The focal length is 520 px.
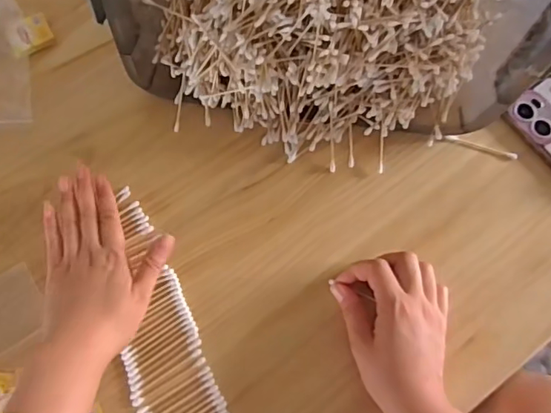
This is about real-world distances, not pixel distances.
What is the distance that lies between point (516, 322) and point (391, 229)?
0.429 feet

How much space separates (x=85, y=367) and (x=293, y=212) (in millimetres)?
232

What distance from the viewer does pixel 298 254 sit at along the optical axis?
515 mm

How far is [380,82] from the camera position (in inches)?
20.19

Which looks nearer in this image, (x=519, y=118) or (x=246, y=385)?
(x=246, y=385)

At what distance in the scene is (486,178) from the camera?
550 millimetres

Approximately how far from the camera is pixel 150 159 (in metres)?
0.527

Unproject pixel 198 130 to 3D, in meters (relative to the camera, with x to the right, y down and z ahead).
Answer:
(-0.083, -0.081, 0.536)

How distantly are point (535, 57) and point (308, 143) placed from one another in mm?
209

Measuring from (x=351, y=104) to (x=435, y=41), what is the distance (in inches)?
3.84

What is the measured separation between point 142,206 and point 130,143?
0.225ft

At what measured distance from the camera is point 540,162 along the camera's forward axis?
1.821ft

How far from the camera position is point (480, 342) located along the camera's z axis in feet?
1.683

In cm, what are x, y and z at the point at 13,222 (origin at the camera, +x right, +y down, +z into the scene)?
(-26.0, 1.4, 50.0)

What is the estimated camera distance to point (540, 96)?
0.568 m

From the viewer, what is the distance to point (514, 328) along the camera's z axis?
0.514 meters

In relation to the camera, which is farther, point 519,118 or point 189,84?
point 519,118

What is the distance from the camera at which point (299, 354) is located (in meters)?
0.500

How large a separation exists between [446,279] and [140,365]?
0.958 ft

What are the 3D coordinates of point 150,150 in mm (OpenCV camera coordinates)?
(-131, -61, 529)
